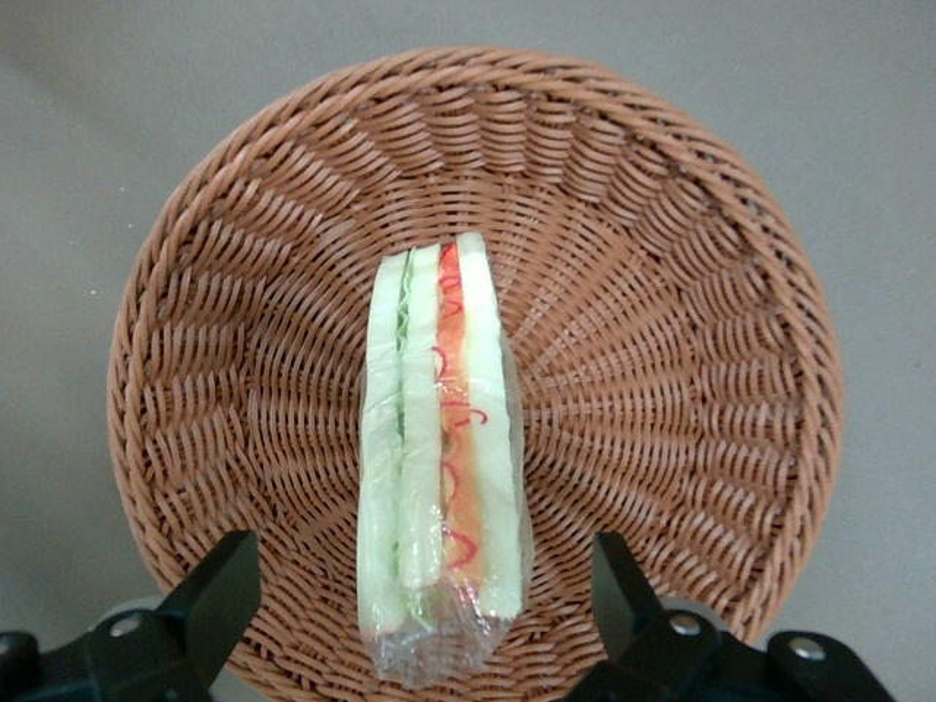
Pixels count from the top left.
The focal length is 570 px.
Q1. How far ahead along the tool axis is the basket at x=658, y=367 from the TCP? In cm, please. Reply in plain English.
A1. Looks like 10.1cm.

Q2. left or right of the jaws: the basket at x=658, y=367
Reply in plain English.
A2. I'm going with right.

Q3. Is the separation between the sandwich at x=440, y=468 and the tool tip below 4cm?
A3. Yes

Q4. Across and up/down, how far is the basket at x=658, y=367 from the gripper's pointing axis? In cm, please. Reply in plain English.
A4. It's 9.8cm right and 3.2cm up.

